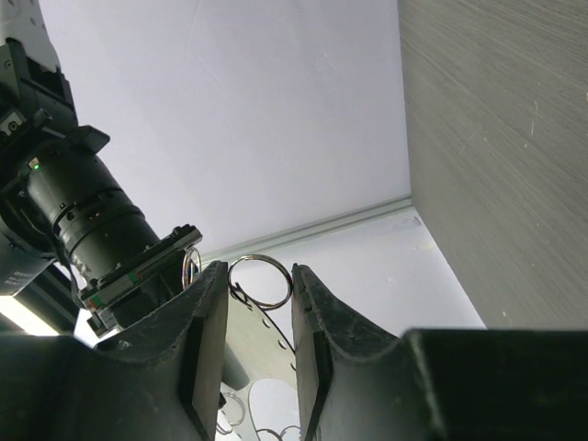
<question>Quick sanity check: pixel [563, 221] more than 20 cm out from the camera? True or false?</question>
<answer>true</answer>
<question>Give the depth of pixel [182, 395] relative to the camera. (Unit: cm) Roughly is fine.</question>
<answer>7 cm</answer>
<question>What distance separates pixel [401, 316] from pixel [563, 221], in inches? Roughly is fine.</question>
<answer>18 in</answer>
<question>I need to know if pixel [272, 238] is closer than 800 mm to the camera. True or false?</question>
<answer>false</answer>
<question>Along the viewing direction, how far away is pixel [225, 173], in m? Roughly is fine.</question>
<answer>0.88 m</answer>
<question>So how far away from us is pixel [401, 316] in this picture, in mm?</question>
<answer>823 mm</answer>
